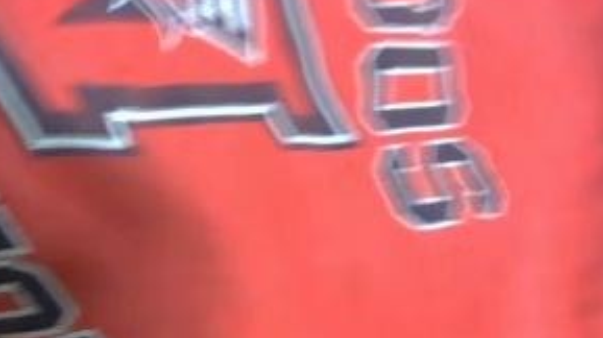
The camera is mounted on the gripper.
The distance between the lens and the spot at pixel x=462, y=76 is 0.272 metres.
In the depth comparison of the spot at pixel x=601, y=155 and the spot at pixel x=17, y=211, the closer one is the spot at pixel x=17, y=211.
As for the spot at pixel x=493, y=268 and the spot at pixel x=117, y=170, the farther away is the spot at pixel x=493, y=268.
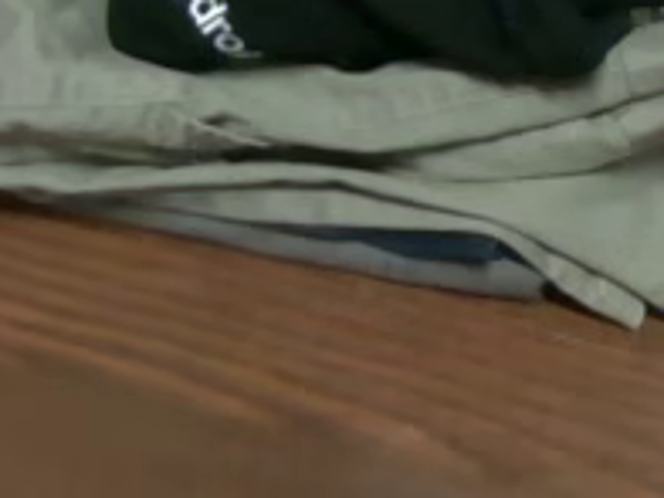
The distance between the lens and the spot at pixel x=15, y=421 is 0.339 metres.
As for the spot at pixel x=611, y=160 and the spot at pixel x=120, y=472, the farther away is the spot at pixel x=611, y=160.
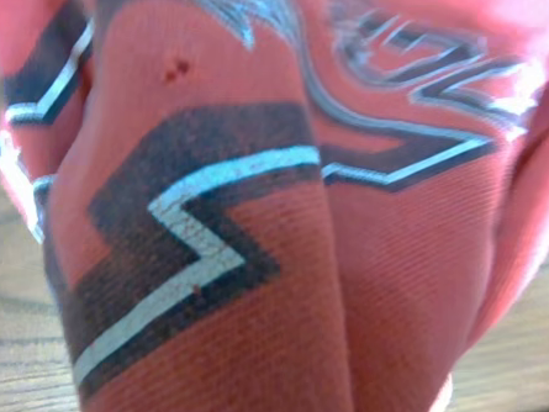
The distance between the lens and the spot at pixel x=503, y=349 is 0.253 metres.
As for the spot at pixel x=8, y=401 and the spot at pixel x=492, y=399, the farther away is the spot at pixel x=492, y=399.
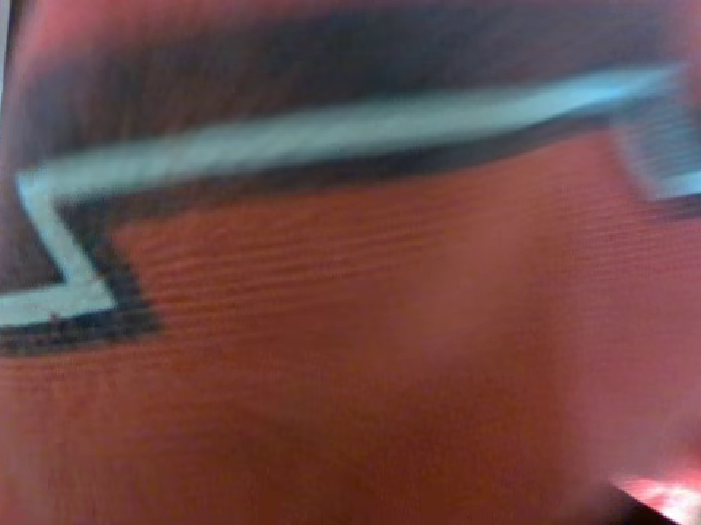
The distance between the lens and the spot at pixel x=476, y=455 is 0.070 metres.
